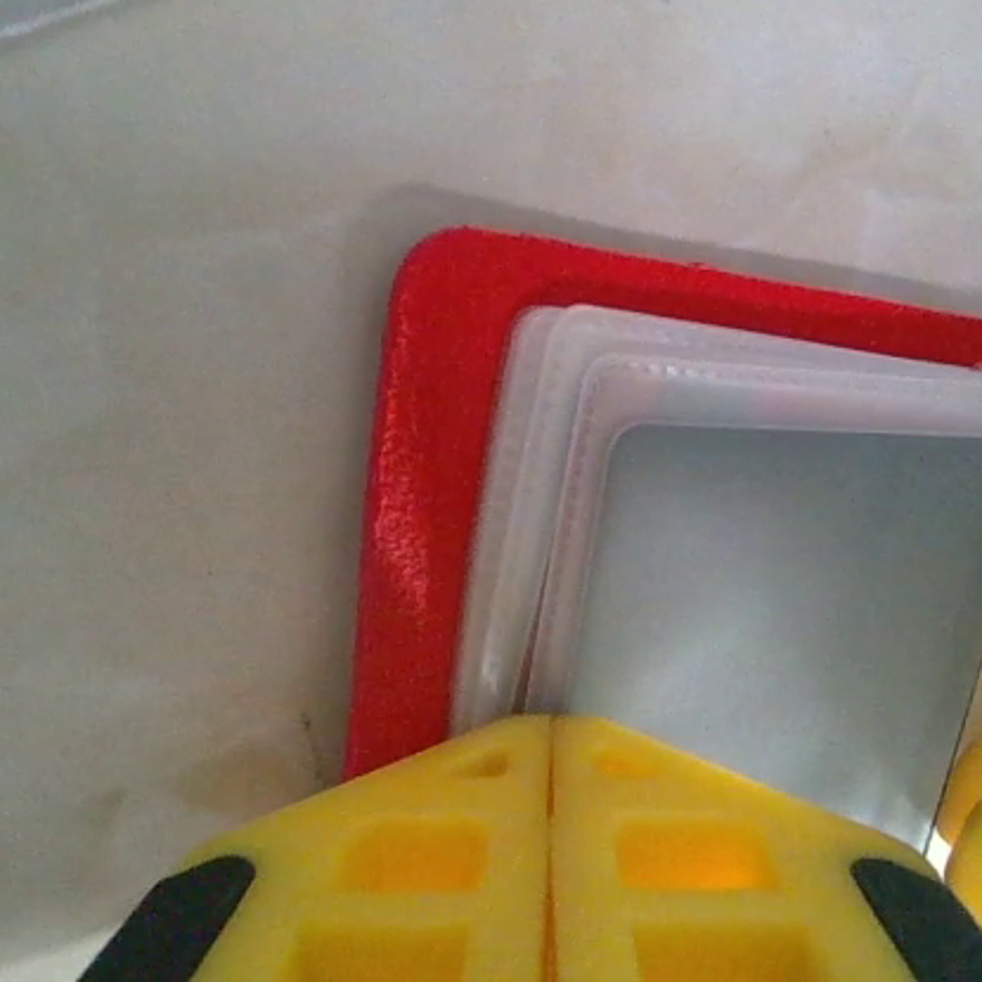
The lateral correction needed for the grey card located at column 796, row 604 is to the right.
Looking down the gripper's axis, the fingertips are behind the grey card located at column 796, row 604 by 0.016 metres.
In the tool frame, the up-or-down offset from the tool line to the grey card located at column 796, row 604 is 0.008 metres up.
The alignment correction needed for the whitish pockets located at column 538, row 462 in the gripper's frame is 0.001 metres left and 0.032 metres up.
